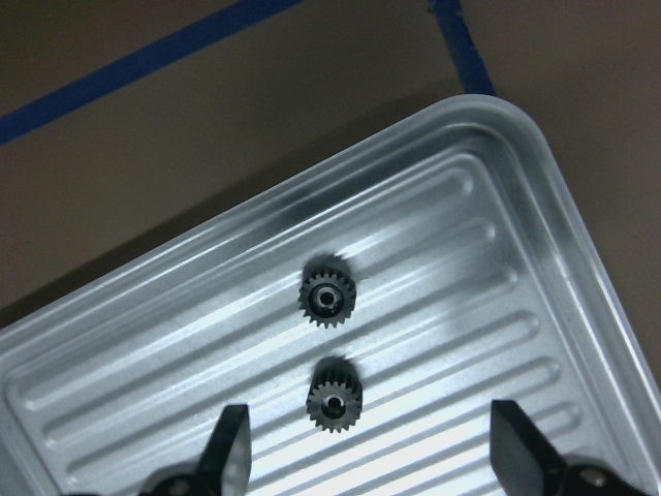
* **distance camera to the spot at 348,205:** 18.4 cm
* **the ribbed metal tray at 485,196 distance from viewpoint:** 18.0 cm
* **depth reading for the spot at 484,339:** 18.7 cm
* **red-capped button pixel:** not found
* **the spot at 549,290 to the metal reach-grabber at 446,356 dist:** metal reach-grabber not visible
